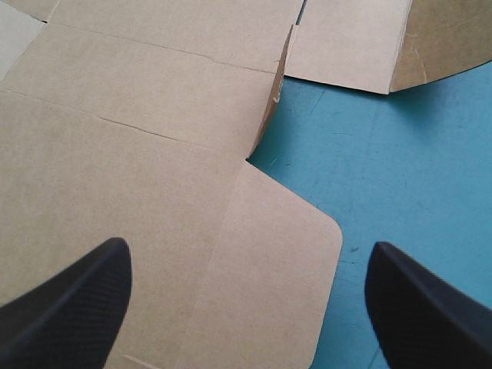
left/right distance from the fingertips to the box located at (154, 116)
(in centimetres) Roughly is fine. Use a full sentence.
The left/right gap between the gripper fingers and the box located at (154, 116) measures 9 centimetres left.
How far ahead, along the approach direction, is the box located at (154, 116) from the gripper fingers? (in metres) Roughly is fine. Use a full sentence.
Ignoring sideways offset, the box located at (154, 116) is ahead of the fingertips along the gripper's axis by 0.27 metres.
